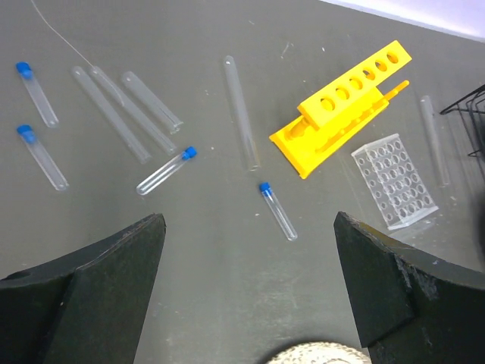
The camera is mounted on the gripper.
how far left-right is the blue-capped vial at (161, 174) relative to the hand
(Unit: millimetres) Left: 107 mm
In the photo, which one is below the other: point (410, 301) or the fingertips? Point (410, 301)
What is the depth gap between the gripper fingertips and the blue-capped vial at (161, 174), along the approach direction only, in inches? 6.3 in
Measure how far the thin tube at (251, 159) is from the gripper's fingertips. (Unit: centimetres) 26.7 cm
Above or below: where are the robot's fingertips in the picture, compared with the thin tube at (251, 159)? Below
